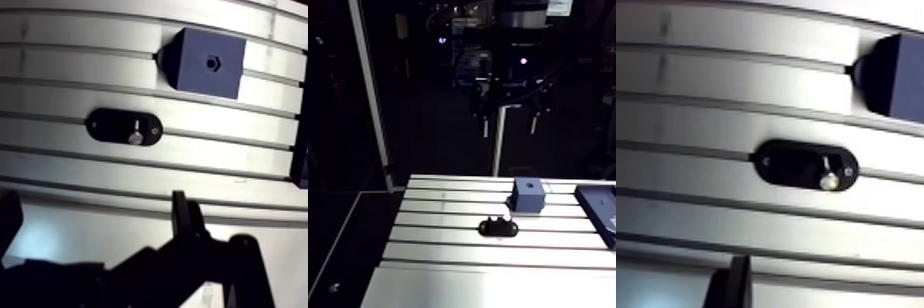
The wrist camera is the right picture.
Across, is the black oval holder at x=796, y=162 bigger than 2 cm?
Yes

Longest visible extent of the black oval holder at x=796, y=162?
11 cm

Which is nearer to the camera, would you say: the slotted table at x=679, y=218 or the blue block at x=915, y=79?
The blue block

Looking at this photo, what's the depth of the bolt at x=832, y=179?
39 cm

